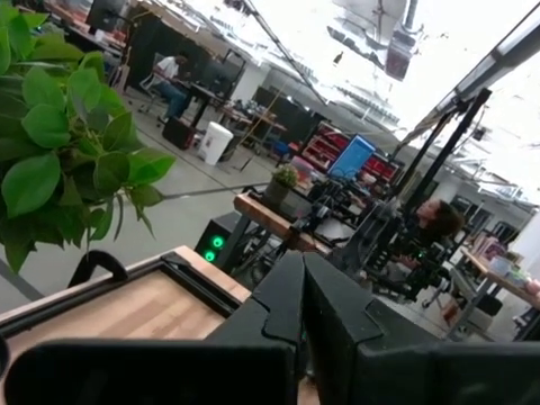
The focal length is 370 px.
Find the distance between the spot at pixel (243, 111) and the camera.
around 474cm

Seen from the camera, which is farther off, the spot at pixel (59, 235) or the spot at pixel (181, 240)?
the spot at pixel (181, 240)

Find the real distance, not the image one, between the spot at pixel (297, 17) and the spot at pixel (181, 240).
around 322cm

Determine whether the spot at pixel (240, 255) or the spot at pixel (260, 89) is closer to the camera.
the spot at pixel (240, 255)

Along the viewing direction, how far away is the spot at pixel (297, 17)?
around 441cm

At what distance from the camera does the spot at pixel (168, 110) appear?
around 475cm

